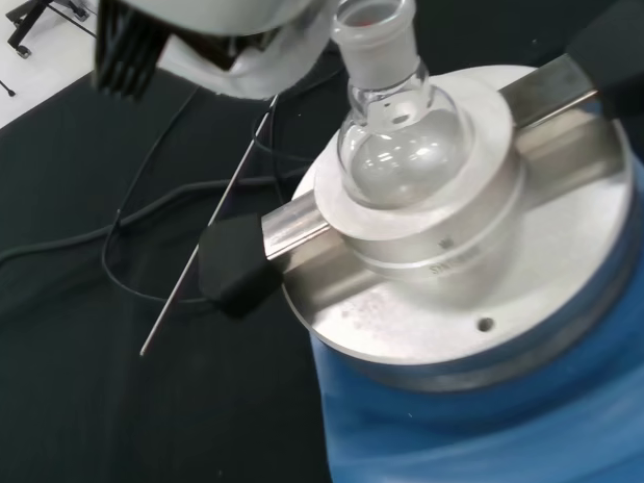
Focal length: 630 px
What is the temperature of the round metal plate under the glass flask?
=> I can't tell its temperature from a photo.
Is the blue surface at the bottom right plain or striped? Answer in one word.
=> Plain
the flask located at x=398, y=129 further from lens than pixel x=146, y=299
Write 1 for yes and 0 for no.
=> 0
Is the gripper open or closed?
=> I can't tell for sure, because the gripper is only partly in view and blurry.
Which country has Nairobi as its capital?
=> Kenya
